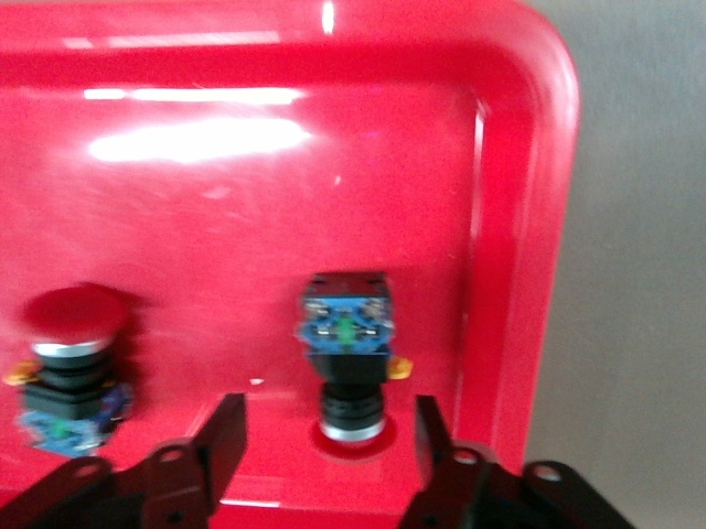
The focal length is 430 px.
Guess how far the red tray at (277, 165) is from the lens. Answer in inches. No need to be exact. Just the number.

7

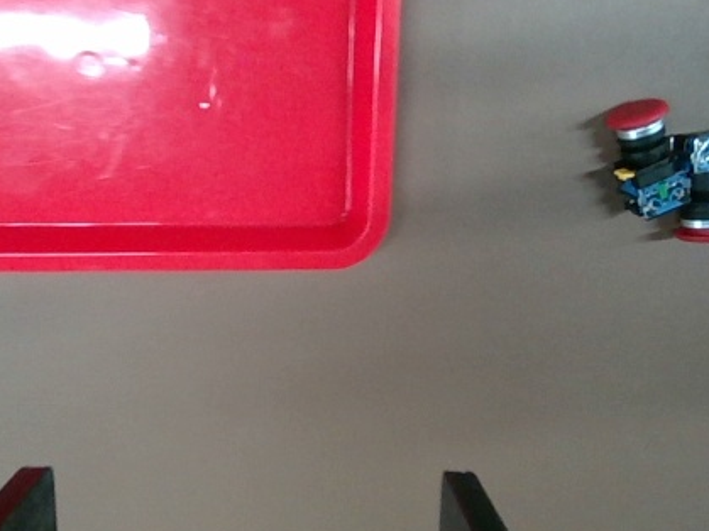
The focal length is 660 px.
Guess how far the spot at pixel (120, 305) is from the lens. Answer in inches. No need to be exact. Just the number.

18

